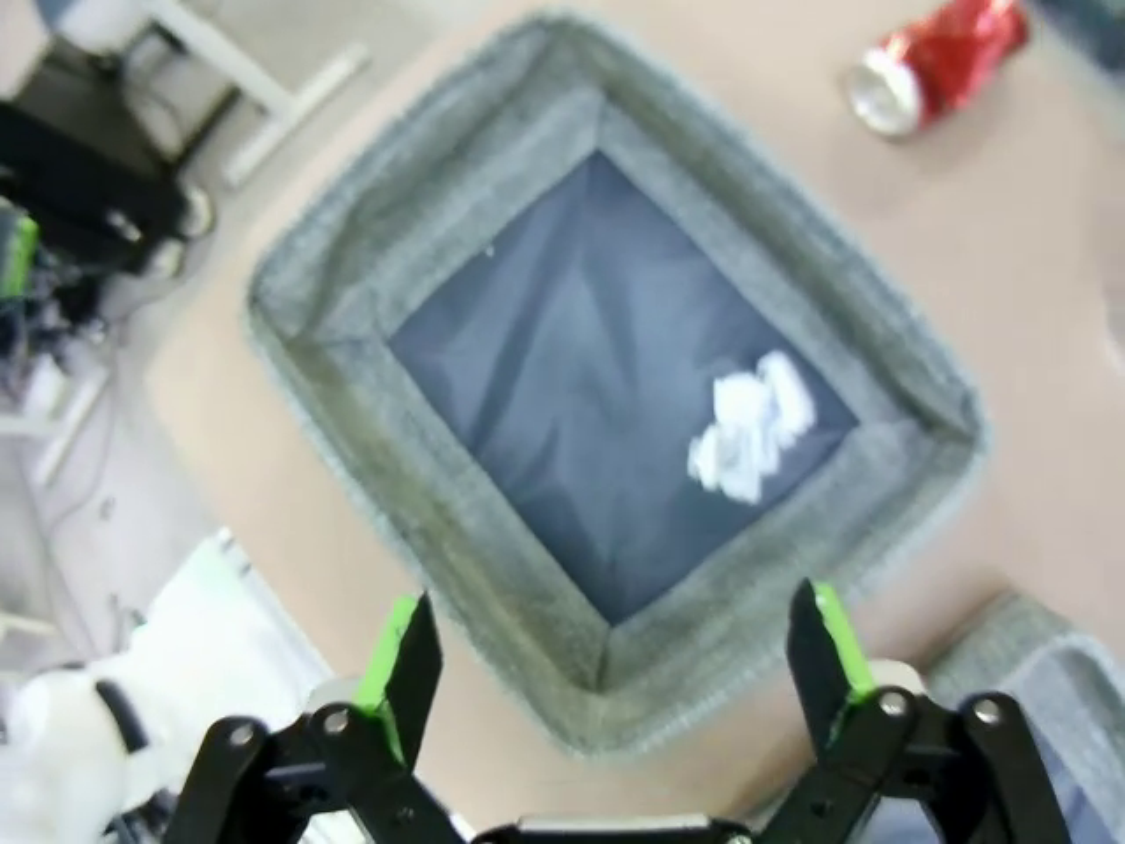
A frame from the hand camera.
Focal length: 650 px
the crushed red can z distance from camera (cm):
25.8
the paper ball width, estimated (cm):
4.3
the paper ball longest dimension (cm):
7.5
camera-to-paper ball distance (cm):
30.4
